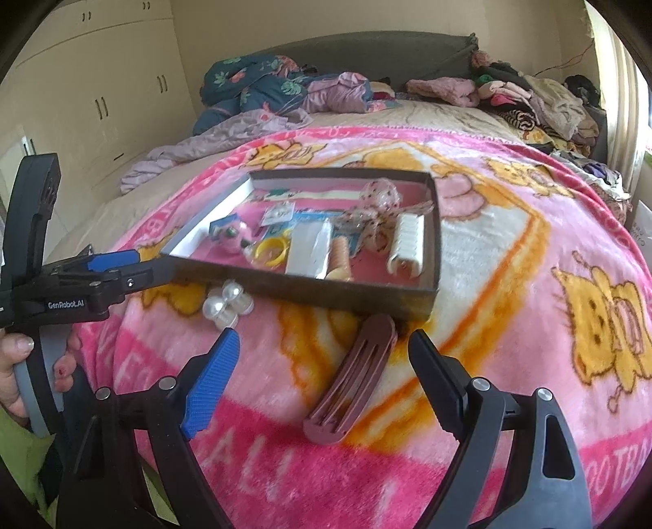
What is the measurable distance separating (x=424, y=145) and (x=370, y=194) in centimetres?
37.9

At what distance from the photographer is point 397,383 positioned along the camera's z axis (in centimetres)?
16.5

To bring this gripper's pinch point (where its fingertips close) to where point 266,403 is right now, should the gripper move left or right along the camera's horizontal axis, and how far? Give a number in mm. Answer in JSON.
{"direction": "left", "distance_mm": 45}

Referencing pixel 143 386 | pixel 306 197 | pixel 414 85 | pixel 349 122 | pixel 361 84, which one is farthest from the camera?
pixel 414 85

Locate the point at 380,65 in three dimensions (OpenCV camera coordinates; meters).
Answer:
(0.440, -1.567, 1.427)

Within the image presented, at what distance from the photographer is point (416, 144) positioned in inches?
21.17

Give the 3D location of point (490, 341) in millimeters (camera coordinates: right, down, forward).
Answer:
(135, 60, 165)

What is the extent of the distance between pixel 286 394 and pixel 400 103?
1.50 m

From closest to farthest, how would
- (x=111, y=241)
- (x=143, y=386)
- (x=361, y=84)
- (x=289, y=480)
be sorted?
1. (x=289, y=480)
2. (x=143, y=386)
3. (x=111, y=241)
4. (x=361, y=84)

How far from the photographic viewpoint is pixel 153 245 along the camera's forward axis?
363 millimetres

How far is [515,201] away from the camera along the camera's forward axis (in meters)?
0.31

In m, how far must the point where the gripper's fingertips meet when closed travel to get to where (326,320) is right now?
0.08

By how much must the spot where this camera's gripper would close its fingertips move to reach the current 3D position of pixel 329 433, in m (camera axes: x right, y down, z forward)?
(0.002, 0.072, 0.008)

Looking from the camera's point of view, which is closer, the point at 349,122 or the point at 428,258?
the point at 428,258

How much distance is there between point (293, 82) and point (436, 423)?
148.4 cm

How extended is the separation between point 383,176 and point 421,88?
5.002 feet

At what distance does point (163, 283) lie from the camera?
15.0 centimetres

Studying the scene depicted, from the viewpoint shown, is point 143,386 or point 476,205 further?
point 476,205

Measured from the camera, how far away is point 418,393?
0.509 ft

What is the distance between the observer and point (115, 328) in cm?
23.8

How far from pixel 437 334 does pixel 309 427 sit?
12.2 centimetres

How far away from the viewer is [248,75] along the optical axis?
3.483 ft

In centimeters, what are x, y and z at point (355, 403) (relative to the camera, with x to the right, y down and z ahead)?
(2.2, 9.5, 15.6)

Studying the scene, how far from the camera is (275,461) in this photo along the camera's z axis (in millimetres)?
135

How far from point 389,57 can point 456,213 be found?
1.89 meters

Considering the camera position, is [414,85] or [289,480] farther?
[414,85]

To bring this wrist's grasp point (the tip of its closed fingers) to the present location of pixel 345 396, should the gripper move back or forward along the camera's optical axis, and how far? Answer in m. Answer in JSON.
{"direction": "forward", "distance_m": 0.031}
